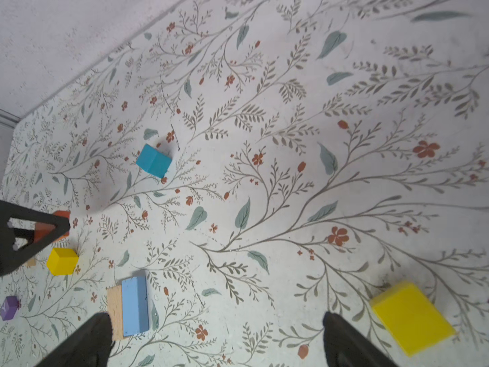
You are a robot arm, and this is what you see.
Input: Shifting the yellow block near (419, 327) which way, right or left in the camera view, would widen the horizontal gap between it and the purple cube near (9, 307)?
Output: right
Input: If objects are stored in an array ordered by image column, with index 0 at the left, which gets index 0: the yellow block near (419, 327) or the light blue brick near (133, 286)?
Output: the light blue brick
Input: If someone looks at a mirrored copy of this photo, which side, right or left, should they search for the purple cube near (9, 307)?
Output: right
Input: For a time-of-flight sensor at the lens, would the yellow block near (419, 327) or the purple cube near (9, 307) return its echo earlier? Answer the yellow block near (419, 327) or the purple cube near (9, 307).
Output: the yellow block
Input: Does reaching the purple cube near (9, 307) with the camera take a longer move than reaching the yellow block near (419, 327)?
Output: yes
Input: Pulling the light blue brick near (133, 286) to centre it in the picture: is the leading edge its left or right side?
Output: right
